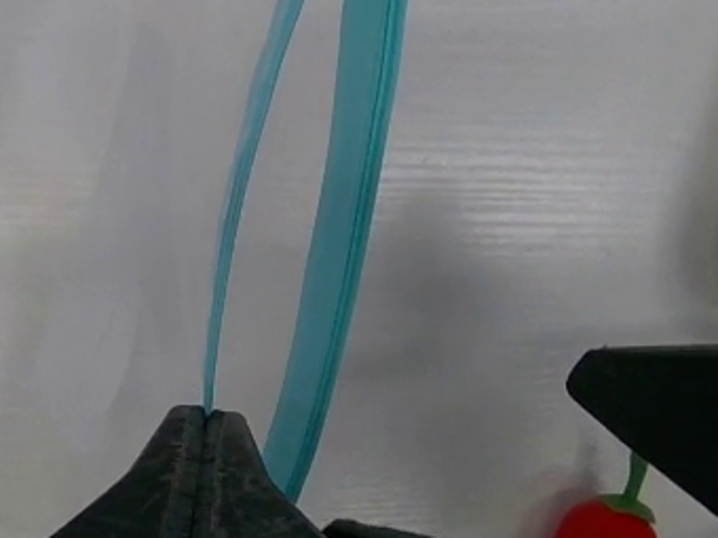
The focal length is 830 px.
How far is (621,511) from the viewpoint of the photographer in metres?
0.271

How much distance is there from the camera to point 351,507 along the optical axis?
0.896ft

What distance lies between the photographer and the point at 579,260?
28.9cm

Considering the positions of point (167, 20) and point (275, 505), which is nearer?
point (275, 505)

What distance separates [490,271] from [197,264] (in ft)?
0.318

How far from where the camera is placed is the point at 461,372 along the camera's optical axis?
0.281 m

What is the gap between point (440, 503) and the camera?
0.280 m

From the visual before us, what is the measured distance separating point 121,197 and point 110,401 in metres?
0.066

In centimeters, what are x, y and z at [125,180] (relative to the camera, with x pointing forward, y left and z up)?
(25.7, 7.4, 2.8)

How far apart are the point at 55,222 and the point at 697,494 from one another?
0.192 m

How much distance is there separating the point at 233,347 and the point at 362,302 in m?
0.044

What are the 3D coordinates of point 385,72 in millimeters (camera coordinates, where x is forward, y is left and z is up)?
(273, -7, 62)

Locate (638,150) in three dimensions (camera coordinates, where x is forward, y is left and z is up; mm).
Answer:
(293, -91, 38)

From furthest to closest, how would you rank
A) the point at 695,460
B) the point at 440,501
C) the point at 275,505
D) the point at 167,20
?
the point at 440,501
the point at 167,20
the point at 695,460
the point at 275,505

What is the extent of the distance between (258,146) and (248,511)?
187mm

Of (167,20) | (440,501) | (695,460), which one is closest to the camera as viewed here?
(695,460)

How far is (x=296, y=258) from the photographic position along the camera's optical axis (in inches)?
10.58

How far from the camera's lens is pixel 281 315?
0.268m

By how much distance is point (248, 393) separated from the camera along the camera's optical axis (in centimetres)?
26.6

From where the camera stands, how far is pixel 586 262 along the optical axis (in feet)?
0.951

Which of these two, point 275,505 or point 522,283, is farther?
point 522,283

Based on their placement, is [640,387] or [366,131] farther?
[366,131]
